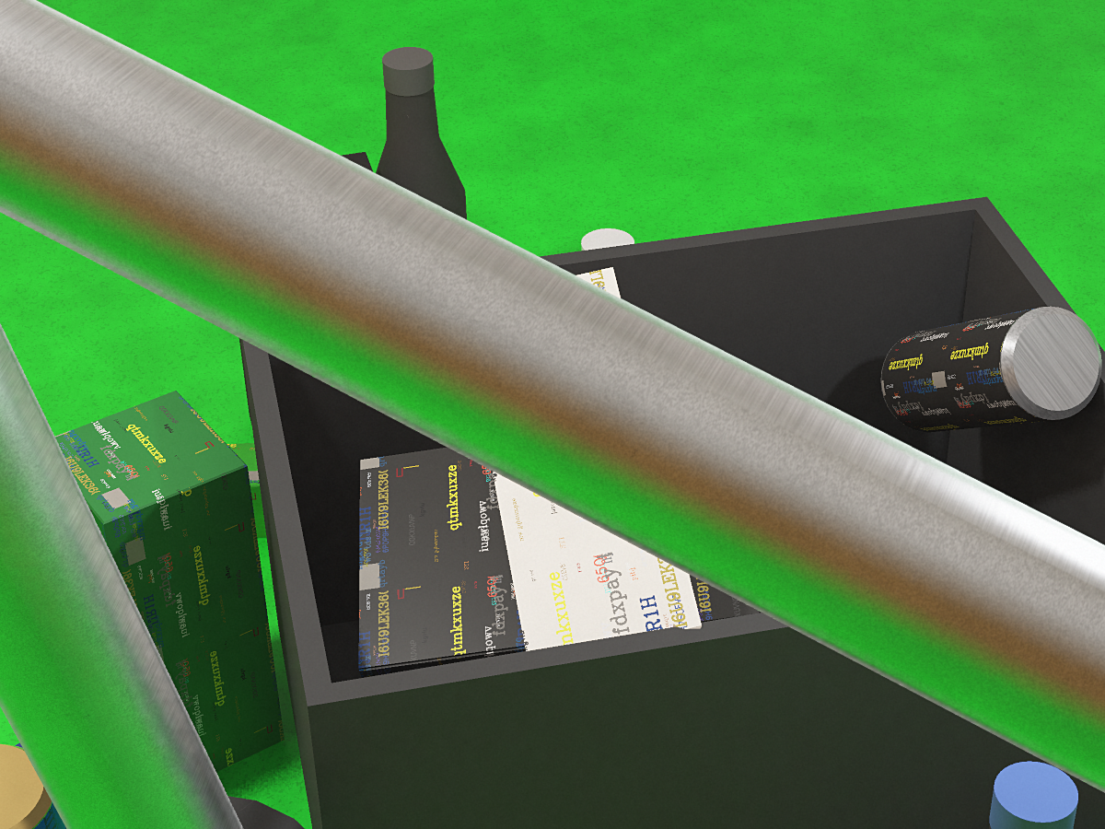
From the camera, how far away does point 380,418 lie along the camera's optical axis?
1.109m

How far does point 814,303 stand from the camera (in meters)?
1.126

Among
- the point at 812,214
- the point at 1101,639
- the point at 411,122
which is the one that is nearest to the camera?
the point at 1101,639

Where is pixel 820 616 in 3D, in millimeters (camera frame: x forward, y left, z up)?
(524, -67, -50)

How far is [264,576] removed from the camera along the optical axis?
1224mm

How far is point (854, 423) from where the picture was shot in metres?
0.536

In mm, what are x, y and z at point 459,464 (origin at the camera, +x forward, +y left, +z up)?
(992, 44, -24)

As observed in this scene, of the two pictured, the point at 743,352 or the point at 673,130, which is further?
the point at 673,130

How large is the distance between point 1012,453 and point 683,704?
324 millimetres

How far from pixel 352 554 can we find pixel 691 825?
1.038ft

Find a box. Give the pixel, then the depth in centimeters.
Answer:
(187,562), 101.5 centimeters

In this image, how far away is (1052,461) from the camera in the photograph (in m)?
1.060

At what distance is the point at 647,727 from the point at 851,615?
14.23 inches

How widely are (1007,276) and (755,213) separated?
0.471 metres

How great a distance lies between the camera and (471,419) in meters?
0.533

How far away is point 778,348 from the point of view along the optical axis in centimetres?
113.9

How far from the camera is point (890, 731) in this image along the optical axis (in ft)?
2.965

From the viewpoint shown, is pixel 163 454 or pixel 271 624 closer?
pixel 163 454
